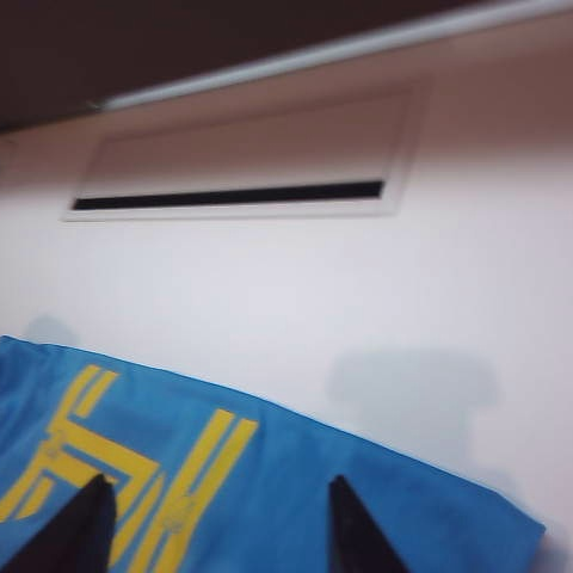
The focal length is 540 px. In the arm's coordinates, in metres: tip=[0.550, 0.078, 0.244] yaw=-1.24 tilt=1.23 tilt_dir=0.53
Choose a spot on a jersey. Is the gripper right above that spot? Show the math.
Jersey: pixel (245, 490)
Spot straight below the gripper: below the picture
Gap right in the picture ≈ -0.114 m
Gap up in the picture ≈ 0.059 m
Picture right, in the arm's axes = (cos(yaw), sin(yaw)) = (cos(-1.24), sin(-1.24)) = (0.325, -0.946)
Picture up, in the arm's axes = (-sin(yaw), cos(yaw)) = (0.946, 0.325)
Move = gap right · picture right + gap up · picture up = -0.114 · (0.325, -0.946) + 0.059 · (0.946, 0.325) = (0.019, 0.127) m
Goal = tip + move = (0.550, 0.078) + (0.019, 0.127) = (0.569, 0.205) m
Length of the move = √(0.019² + 0.127²) = 0.128 m
Lined up (within 0.02 m)? 0.128 ≥ 0.02, so no
